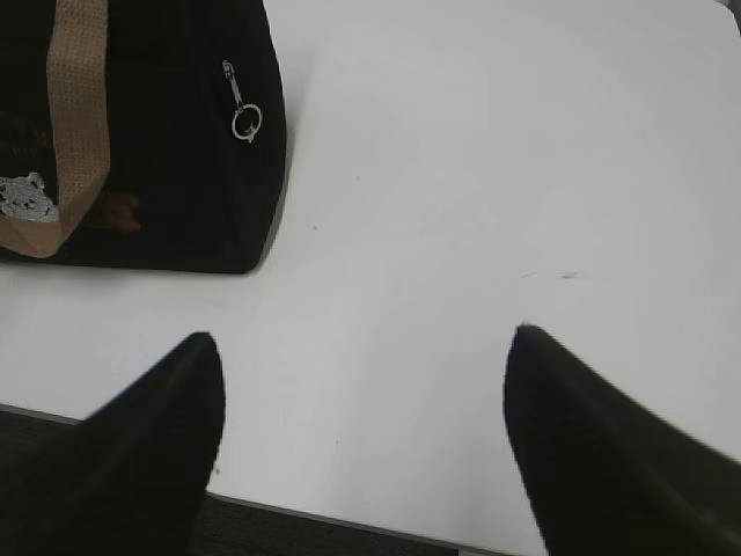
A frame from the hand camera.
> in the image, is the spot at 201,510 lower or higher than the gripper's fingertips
Lower
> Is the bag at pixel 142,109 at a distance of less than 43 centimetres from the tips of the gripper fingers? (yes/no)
Yes
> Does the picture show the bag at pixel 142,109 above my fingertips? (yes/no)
Yes
